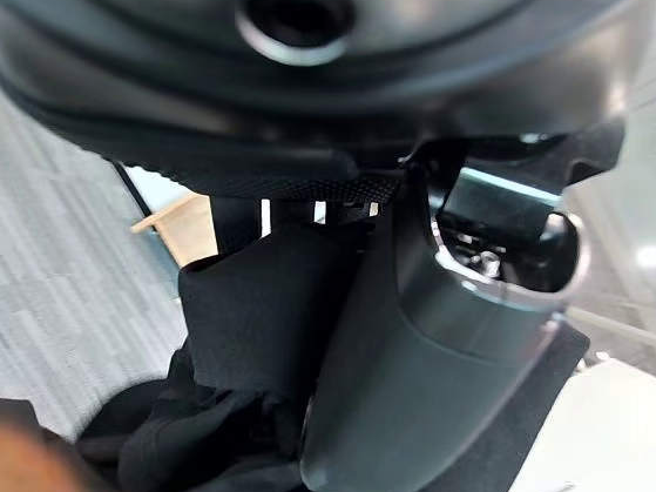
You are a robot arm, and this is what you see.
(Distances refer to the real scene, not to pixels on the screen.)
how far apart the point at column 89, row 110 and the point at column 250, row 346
That's roughly 5.9 cm.
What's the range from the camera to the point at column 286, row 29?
5.2 cm or so.
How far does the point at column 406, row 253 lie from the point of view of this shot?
It's 6.7 cm away.
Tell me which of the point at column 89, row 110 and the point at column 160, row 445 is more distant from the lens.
The point at column 160, row 445 is more distant.
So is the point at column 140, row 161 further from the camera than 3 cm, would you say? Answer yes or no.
yes
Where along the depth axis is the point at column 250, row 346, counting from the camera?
8.8 cm, roughly.
